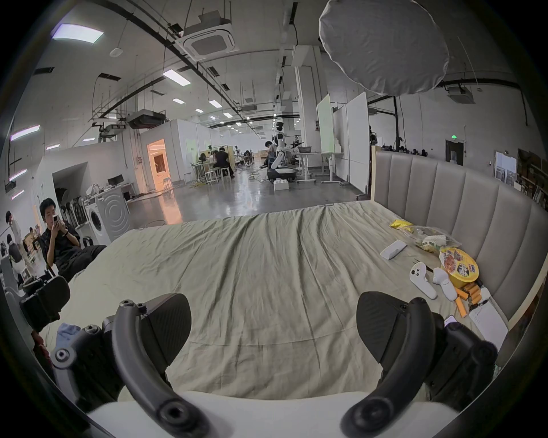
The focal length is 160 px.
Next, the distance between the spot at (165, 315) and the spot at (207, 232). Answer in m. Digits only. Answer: 0.82
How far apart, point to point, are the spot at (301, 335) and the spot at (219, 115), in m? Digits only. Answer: 8.22
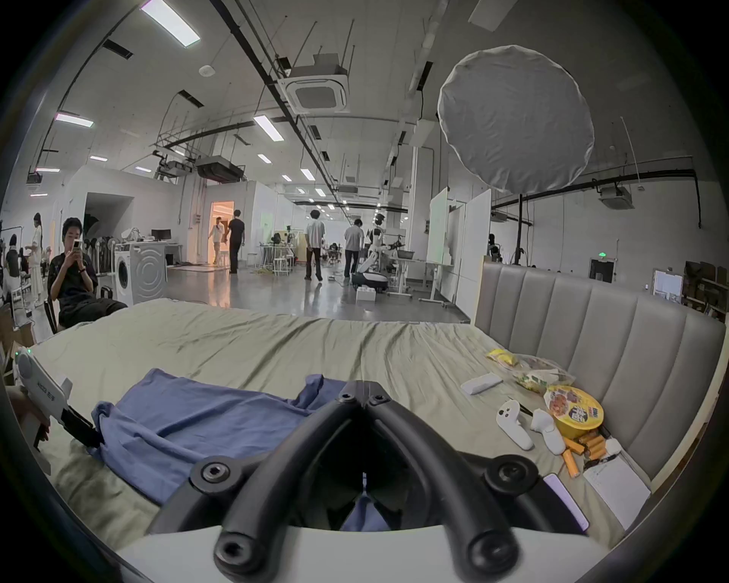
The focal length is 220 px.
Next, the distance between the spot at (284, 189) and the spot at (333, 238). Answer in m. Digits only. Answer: 2.92
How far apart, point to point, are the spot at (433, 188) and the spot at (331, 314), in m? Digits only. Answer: 4.89
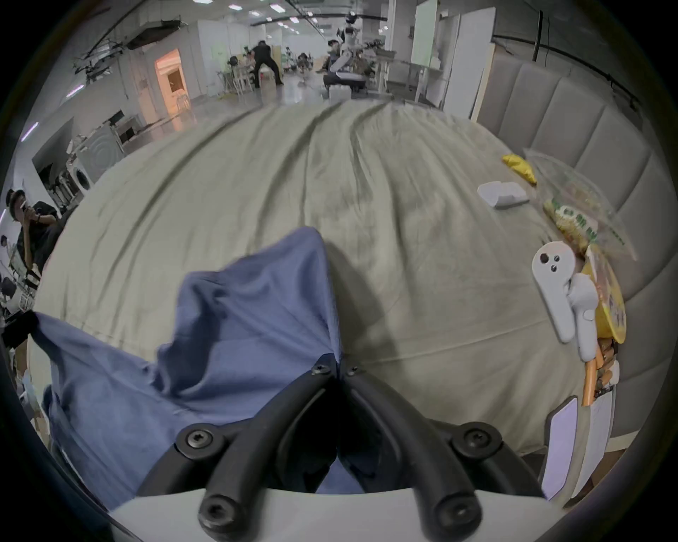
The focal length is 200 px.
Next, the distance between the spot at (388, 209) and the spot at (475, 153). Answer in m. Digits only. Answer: 0.35
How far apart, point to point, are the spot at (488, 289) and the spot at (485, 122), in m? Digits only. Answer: 0.75
